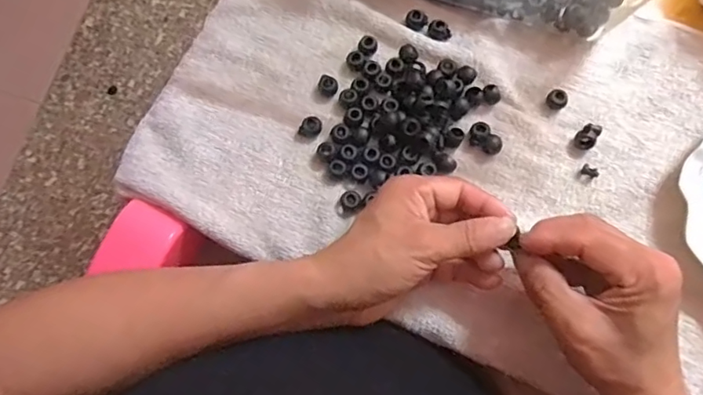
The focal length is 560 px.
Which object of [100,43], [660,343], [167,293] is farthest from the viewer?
[100,43]

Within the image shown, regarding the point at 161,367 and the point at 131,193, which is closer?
the point at 161,367

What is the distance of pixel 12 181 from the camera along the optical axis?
915 millimetres

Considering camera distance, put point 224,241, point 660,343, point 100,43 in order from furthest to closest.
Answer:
point 100,43 → point 224,241 → point 660,343

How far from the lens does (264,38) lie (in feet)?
1.49

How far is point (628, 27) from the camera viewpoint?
1.488ft

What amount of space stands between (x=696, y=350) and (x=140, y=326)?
380mm

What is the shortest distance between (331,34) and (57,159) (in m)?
0.67

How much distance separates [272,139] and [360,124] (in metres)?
0.07

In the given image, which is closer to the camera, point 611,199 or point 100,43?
point 611,199

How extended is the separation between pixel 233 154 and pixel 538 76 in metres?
0.25

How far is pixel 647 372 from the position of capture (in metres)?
0.32

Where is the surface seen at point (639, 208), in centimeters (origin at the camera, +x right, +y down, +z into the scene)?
(21.7, 0.9, 41.9)

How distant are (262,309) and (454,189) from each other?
147 mm

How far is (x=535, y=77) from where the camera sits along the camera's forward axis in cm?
44.5

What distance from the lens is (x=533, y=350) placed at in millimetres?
403

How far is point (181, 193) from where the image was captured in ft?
1.37

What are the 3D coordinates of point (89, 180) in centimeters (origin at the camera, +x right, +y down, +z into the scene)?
(-44.4, -2.9, 94.6)

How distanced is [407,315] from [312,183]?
4.75 inches

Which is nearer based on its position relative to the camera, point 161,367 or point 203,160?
point 161,367

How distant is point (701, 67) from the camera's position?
17.57 inches

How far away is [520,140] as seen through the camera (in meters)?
0.43

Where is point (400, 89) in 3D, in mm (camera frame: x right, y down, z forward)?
(38, -84, 433)
